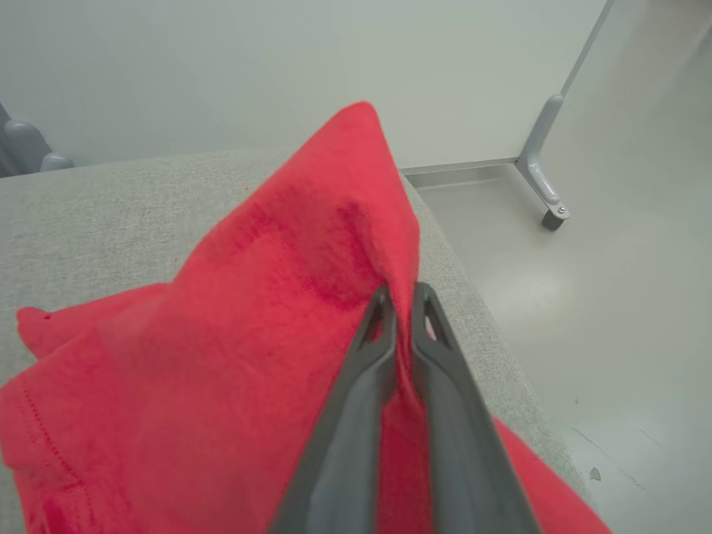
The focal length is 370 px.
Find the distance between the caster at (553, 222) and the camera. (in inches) 33.8 inches
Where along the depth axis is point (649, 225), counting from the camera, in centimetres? 86.4 centimetres
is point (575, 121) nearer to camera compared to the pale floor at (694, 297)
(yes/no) no
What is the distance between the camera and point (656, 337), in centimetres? 66.3 centimetres
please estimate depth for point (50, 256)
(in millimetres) 258 millimetres
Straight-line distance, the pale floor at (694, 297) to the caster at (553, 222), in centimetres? 34.5 centimetres
